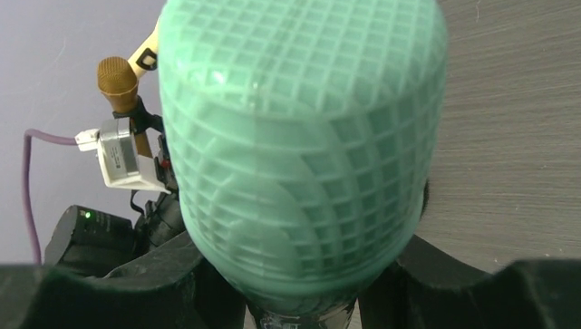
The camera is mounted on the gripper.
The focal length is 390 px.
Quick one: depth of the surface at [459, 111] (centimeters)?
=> approximately 45.5cm
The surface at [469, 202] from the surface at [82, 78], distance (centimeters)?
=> approximately 69.8cm
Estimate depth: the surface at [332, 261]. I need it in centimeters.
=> approximately 7.0cm
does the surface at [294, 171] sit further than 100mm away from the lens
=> no
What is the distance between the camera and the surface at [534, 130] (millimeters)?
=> approximately 387mm
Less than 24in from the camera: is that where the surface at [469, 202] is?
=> yes
